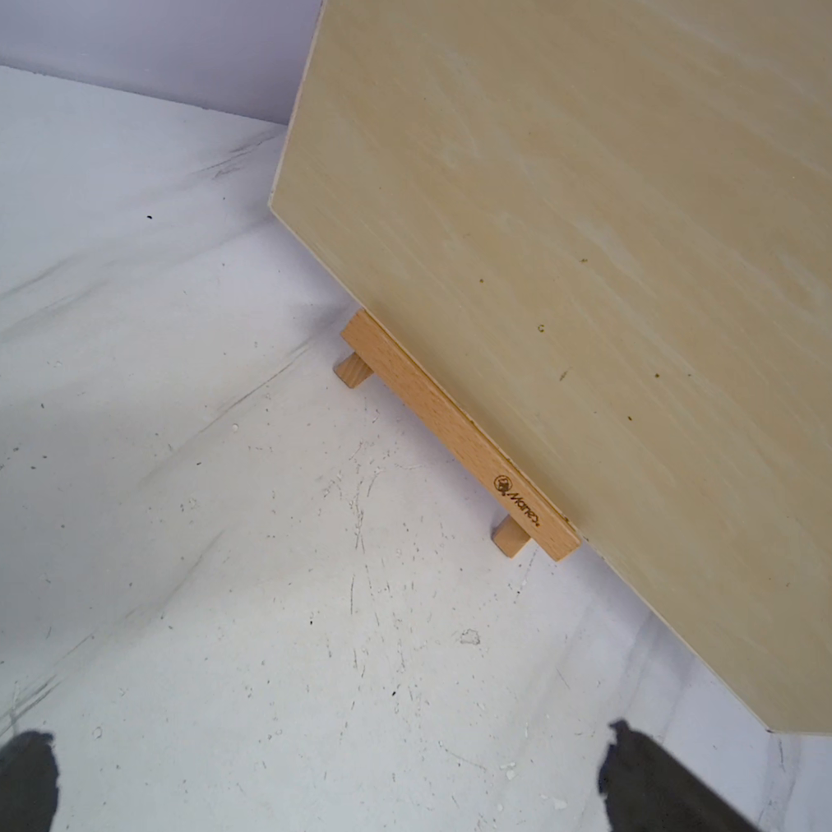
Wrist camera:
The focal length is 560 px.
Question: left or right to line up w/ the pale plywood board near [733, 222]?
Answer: Right

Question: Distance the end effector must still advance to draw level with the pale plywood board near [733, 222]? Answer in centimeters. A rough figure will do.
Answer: About 15 centimeters

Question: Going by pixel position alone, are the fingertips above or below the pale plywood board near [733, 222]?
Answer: Below

